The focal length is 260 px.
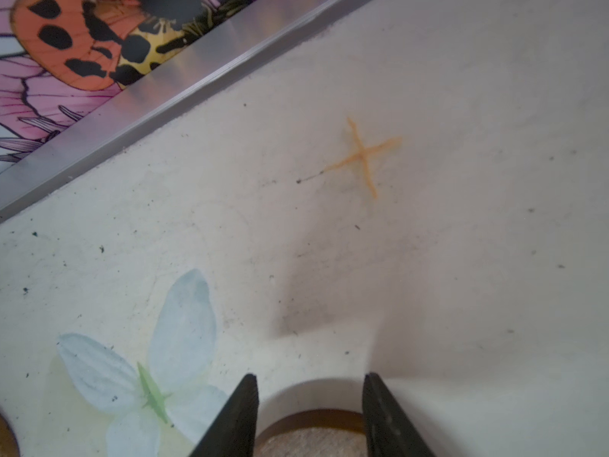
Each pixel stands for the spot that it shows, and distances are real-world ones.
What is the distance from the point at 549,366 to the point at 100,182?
21.1 centimetres

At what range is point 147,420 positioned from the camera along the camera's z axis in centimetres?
12.9

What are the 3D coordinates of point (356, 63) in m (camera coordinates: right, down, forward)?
(0.021, -0.061, 0.104)

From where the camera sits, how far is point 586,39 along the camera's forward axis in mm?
84

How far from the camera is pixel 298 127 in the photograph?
0.110 meters

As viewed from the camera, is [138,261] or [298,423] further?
[138,261]

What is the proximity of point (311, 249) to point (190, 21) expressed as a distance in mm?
127

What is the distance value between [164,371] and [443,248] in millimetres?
140

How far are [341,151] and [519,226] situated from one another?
68mm

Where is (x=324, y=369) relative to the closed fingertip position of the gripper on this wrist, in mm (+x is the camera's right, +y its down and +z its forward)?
(7, 1, 13)

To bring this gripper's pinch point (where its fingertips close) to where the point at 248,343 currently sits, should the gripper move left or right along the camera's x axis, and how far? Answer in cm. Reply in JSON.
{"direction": "left", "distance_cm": 2.7}

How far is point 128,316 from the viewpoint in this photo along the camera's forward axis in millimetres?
133

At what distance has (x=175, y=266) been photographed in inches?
4.96

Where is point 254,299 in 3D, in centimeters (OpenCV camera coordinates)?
(-2.2, 3.0, 11.4)

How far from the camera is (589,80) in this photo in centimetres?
8.4

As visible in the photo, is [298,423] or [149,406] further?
[149,406]

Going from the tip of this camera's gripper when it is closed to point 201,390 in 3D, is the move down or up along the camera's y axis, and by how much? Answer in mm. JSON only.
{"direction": "down", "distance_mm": 18}

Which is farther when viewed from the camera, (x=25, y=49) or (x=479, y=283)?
(x=25, y=49)

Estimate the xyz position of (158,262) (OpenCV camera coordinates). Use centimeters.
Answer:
(-7.2, 1.6, 12.9)

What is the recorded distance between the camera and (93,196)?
0.141 metres

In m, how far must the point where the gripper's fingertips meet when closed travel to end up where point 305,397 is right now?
0.020

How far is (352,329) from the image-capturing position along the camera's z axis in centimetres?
10.2

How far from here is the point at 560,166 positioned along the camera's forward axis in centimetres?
8.5

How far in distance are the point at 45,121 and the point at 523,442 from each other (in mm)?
281

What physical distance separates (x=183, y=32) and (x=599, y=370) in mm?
223
